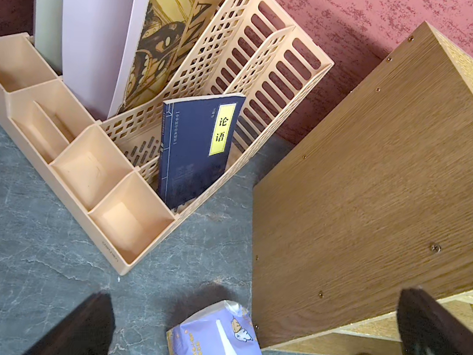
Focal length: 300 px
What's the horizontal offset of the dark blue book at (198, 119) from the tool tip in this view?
0.083m left
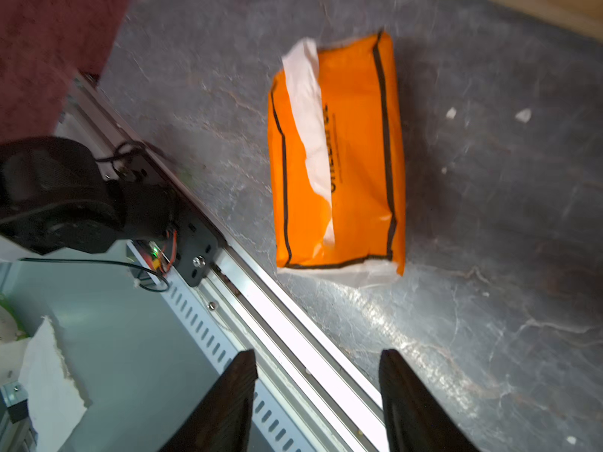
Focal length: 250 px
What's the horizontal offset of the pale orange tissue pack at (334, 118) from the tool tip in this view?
0.011m right
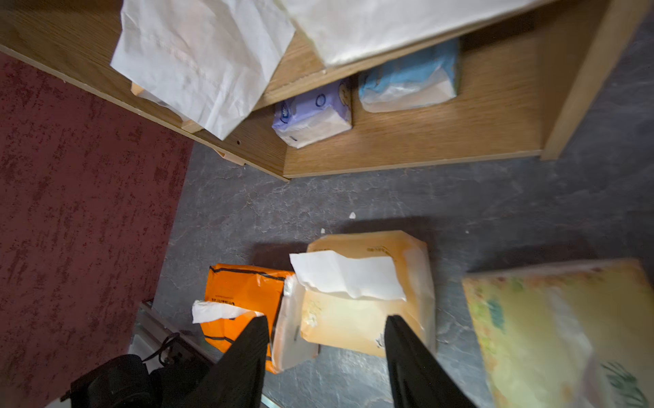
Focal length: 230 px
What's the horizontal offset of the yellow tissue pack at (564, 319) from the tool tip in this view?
0.144m right
